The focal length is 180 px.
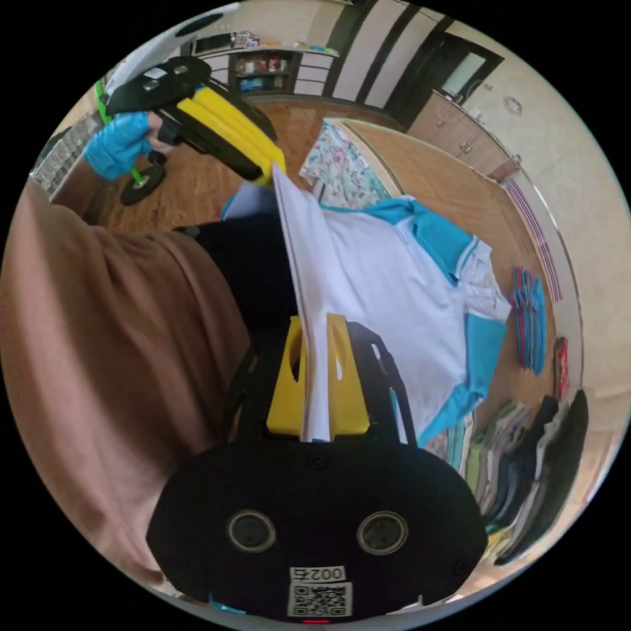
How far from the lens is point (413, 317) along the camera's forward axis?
364 millimetres

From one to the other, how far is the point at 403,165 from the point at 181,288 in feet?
2.611

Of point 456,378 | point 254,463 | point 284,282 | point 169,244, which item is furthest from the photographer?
point 456,378

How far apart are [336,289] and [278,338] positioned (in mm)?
199

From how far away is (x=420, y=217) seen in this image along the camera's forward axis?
0.393 metres

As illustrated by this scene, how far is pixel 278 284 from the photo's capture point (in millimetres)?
227

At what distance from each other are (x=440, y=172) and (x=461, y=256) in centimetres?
55.2

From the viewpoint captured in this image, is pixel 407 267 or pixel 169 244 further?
pixel 407 267

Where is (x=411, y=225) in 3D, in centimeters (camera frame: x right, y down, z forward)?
(24.0, -23.6, 39.8)

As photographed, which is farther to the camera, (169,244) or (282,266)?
(282,266)

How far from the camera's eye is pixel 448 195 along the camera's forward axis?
549mm

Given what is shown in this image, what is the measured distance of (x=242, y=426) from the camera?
0.057m

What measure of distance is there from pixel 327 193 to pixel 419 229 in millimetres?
583

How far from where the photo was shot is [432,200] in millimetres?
496

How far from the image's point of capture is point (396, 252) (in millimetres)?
371

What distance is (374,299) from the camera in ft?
1.054

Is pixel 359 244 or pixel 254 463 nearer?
pixel 254 463

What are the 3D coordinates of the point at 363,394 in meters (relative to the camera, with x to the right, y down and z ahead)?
(0.019, 0.031, 0.070)

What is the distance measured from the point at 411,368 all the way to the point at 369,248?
0.825ft

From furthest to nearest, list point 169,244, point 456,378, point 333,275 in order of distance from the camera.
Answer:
1. point 456,378
2. point 333,275
3. point 169,244

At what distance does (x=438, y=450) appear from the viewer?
506mm

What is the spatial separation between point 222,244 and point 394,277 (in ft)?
1.048

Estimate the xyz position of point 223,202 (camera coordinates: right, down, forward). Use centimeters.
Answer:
(-61.7, -76.0, 96.9)
